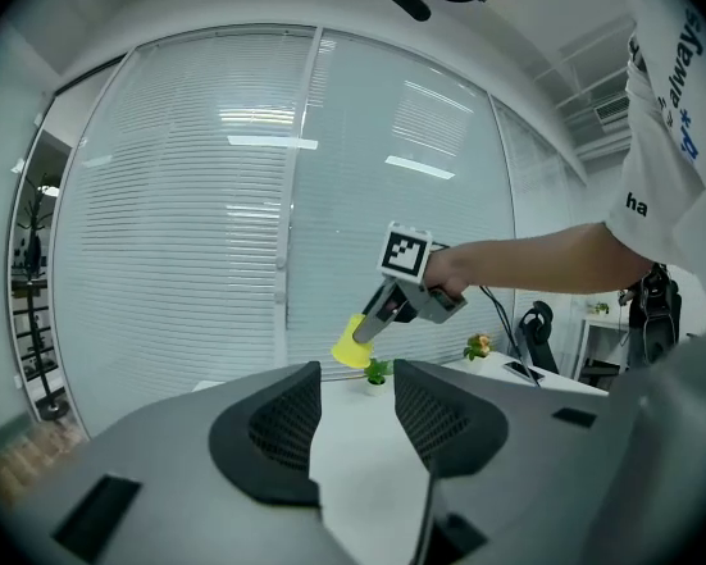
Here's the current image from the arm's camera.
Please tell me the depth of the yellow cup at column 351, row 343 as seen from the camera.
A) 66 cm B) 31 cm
B
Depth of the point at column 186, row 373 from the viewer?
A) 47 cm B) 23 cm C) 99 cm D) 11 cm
A
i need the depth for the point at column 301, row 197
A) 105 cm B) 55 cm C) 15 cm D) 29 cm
B
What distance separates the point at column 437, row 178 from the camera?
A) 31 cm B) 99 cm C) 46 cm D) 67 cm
D
